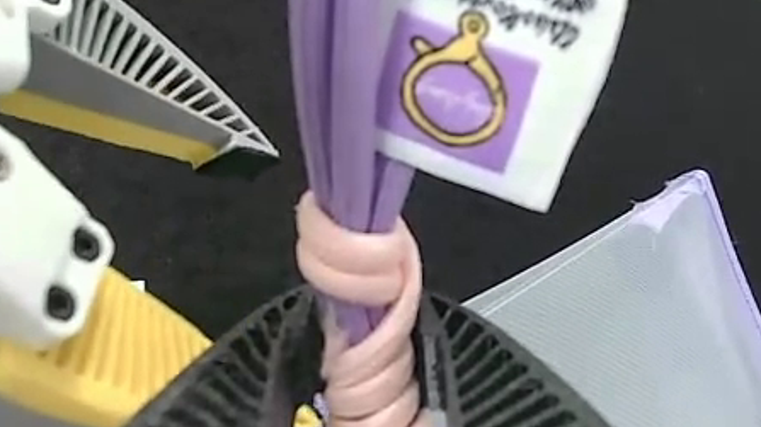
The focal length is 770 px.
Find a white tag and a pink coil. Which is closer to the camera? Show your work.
White tag: pixel (492, 50), depth ≈ 9.5 cm
Pink coil: pixel (375, 414), depth ≈ 12.0 cm
Comparison: 9.5 < 12.0
Answer: white tag
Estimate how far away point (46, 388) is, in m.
0.109
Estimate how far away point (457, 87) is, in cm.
9.7
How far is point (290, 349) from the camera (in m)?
0.109
